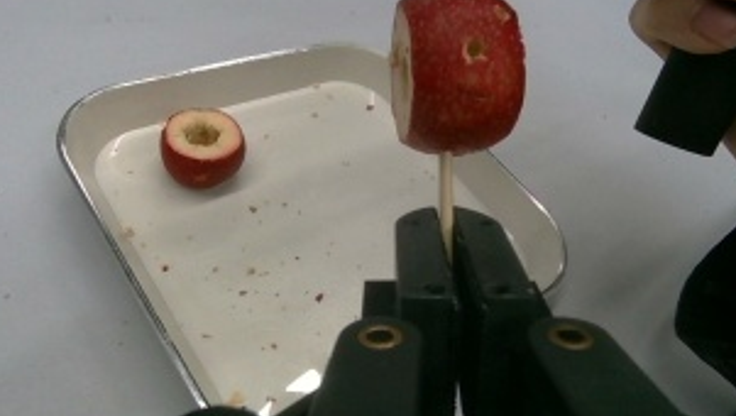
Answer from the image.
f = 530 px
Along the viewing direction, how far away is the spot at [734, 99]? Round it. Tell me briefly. I'd say 0.14 meters.
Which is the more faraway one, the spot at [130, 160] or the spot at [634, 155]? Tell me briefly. Looks like the spot at [634, 155].
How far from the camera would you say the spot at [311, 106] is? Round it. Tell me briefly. The depth is 0.24 meters.
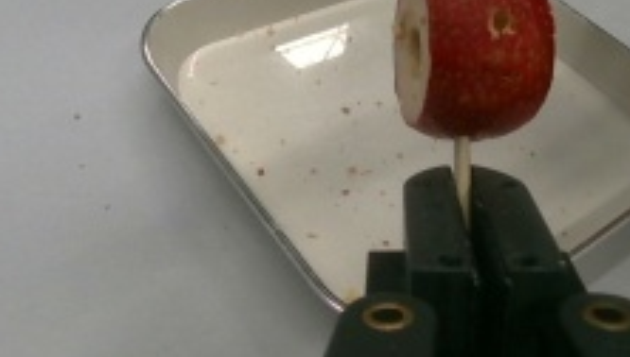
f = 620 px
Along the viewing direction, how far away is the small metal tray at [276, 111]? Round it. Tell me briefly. I'd say 0.21 meters.
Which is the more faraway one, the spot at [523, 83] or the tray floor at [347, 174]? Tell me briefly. Looks like the tray floor at [347, 174].
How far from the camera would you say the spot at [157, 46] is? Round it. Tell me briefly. The depth is 0.21 meters.
